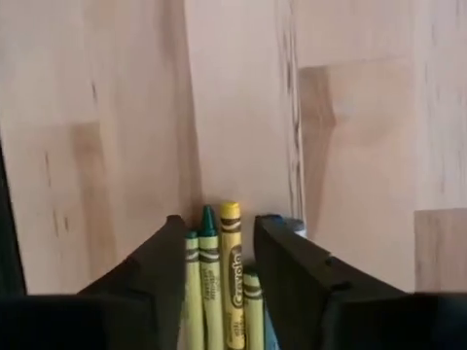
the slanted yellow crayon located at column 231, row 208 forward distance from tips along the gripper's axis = 0.9 in
